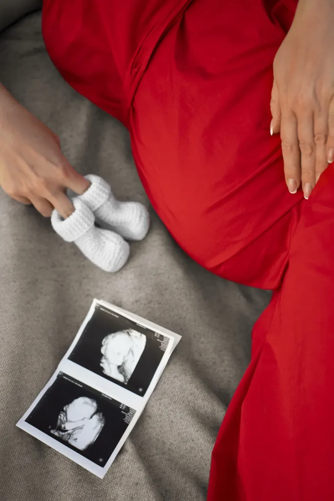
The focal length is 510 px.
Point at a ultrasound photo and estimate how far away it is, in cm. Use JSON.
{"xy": [81, 418], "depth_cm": 56.3}
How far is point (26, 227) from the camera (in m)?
0.622
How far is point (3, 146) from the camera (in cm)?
55.3
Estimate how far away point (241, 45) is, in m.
0.514
